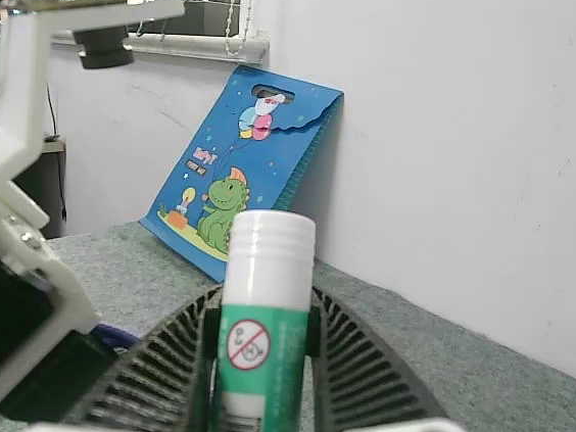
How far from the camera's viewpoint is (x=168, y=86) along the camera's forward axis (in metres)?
0.81

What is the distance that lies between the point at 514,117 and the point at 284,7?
322 mm

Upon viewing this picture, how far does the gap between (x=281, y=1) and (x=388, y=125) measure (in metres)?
0.23

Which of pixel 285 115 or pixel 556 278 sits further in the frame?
pixel 285 115

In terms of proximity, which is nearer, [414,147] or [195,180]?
[414,147]

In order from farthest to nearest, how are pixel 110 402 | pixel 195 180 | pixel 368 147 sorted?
pixel 195 180 > pixel 368 147 > pixel 110 402

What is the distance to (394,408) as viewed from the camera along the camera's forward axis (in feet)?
0.27

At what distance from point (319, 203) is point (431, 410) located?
1.707 feet

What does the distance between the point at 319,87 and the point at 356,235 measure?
18.8 cm

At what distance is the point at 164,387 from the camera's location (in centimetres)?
8.7

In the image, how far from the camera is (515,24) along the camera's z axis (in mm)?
411

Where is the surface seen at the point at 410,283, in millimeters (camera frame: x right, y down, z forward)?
(140, 77, 528)

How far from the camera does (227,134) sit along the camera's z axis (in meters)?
0.60

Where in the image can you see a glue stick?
[267,255]

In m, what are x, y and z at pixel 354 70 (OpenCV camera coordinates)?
(0.078, -0.168, 0.530)

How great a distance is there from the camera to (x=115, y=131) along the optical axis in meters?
0.98

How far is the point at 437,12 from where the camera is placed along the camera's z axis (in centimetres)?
45.7

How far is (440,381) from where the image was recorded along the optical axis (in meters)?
0.39
